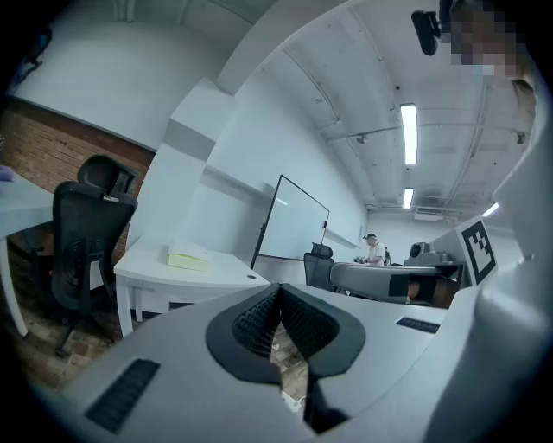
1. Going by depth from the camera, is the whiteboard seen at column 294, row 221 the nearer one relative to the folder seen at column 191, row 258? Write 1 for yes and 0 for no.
0
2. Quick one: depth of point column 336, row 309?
Approx. 0.063 m
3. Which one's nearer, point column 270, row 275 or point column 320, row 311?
Point column 320, row 311
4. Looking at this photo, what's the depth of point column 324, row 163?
Approx. 2.183 m
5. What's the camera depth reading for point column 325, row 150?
Approx. 2.181 m
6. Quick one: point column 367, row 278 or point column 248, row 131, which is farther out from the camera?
Point column 248, row 131
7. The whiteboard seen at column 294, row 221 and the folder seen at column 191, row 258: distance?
Approx. 1.166 m
